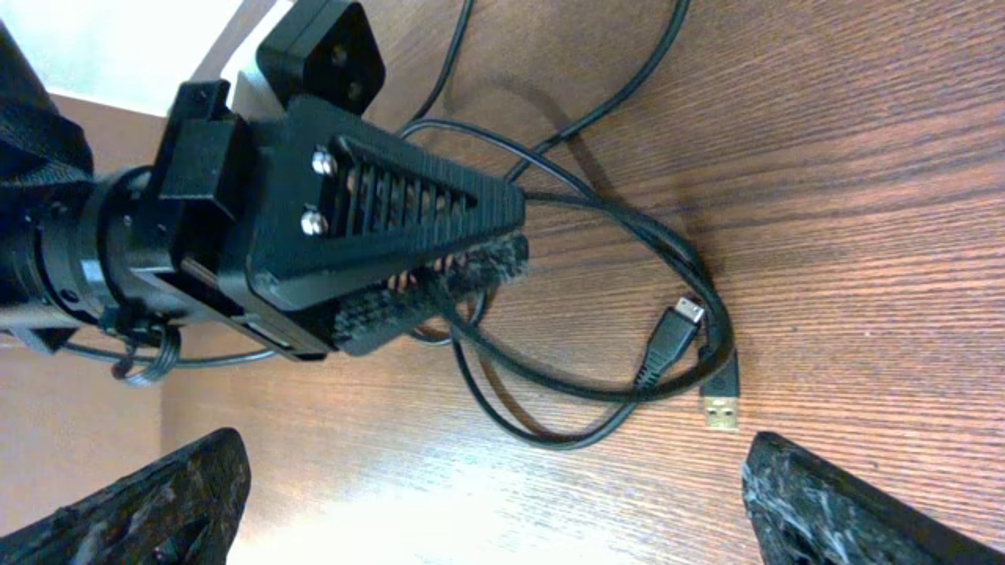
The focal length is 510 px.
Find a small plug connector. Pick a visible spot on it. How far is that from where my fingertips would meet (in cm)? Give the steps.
Where the fingertips would meet: at (497, 467), depth ≈ 9.5 cm
Small plug connector: at (676, 331), depth ≈ 21.5 cm
Ahead = object depth - fingertip depth = 21.5 - 9.5 = 12.0 cm
Right of the fingertips ≈ 7.5 cm
Down from the fingertips ≈ -1.3 cm
Distance = √(ahead² + right² + down²) = √(12.0² + 7.5² + (-1.3)²) = 14.2 cm
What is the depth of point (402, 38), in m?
0.384
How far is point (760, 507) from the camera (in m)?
0.091
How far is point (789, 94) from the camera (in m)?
0.194
